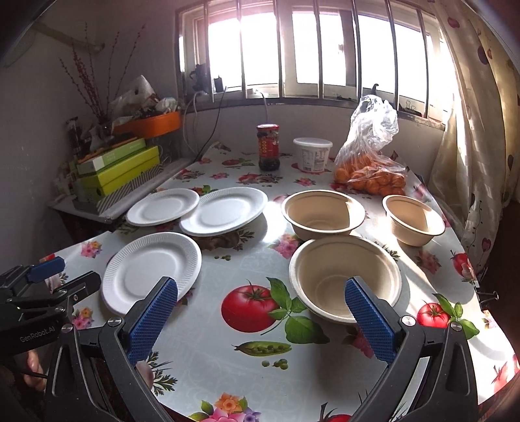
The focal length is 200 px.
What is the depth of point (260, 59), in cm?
57.6
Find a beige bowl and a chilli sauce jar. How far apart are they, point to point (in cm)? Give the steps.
Beige bowl: at (416, 223), depth ~ 31.0 cm
Chilli sauce jar: at (266, 132), depth ~ 52.7 cm
Offset in the image plane ~ 38.8 cm
Depth offset = 52.7 - 31.0 = 21.7 cm
Distance = sqrt(offset in the image plane**2 + depth offset**2) = sqrt(38.8**2 + 21.7**2) = 44.5 cm
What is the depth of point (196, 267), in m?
0.263
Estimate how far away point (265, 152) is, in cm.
56.2
